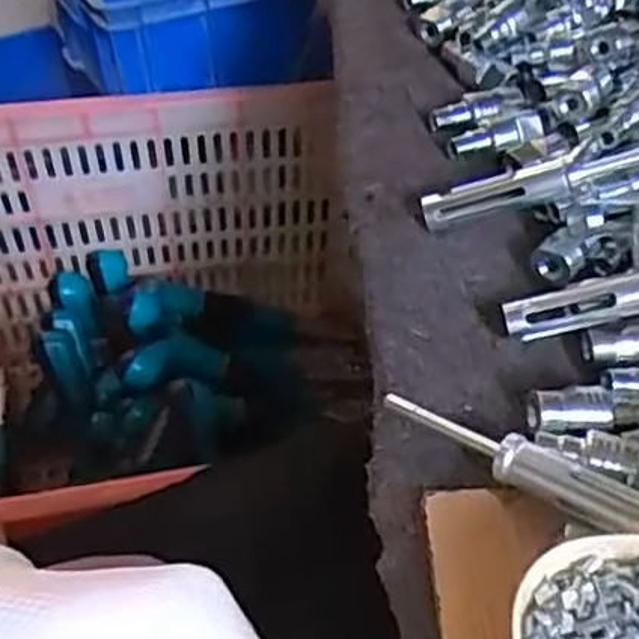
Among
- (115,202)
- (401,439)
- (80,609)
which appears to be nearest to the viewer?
(80,609)

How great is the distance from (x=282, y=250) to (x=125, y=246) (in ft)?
0.601

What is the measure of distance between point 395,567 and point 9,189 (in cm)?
74.1

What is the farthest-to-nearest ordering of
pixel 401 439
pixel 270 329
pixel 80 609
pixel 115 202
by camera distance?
1. pixel 270 329
2. pixel 115 202
3. pixel 401 439
4. pixel 80 609

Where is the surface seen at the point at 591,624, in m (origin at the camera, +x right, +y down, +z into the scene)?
(0.082, 0.092, 0.261)

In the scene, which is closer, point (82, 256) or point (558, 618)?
point (558, 618)

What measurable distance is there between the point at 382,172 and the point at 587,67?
0.417 ft

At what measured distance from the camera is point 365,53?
1.759 feet

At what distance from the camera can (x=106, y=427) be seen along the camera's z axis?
908mm

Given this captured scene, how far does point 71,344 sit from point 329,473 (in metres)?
0.552

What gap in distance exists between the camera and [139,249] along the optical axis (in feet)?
3.382

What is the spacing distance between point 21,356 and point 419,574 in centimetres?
88.0

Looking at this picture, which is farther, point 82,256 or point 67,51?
point 67,51

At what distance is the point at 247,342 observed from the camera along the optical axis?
3.476 feet

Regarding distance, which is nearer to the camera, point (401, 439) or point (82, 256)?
point (401, 439)

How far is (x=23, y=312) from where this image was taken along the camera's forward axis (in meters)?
1.073

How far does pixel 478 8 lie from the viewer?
1.699 feet

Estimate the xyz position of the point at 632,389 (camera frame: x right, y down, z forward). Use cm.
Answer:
(13.2, 3.0, 36.1)

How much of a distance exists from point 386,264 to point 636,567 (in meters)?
0.196

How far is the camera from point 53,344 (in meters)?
0.956

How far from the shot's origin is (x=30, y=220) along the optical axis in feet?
3.195

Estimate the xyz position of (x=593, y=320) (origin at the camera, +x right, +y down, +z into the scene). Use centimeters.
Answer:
(12.0, 0.0, 37.7)

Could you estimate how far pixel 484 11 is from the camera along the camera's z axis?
51.0 cm
